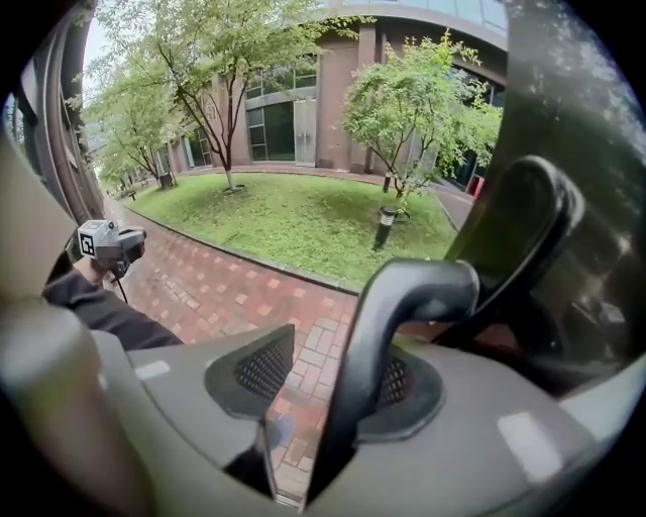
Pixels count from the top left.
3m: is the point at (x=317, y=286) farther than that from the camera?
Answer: Nope
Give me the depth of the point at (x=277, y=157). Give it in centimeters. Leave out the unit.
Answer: 587
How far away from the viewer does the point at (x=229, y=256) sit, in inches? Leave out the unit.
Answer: 69
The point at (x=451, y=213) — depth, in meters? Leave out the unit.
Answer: 2.89
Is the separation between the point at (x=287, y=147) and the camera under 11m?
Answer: Yep
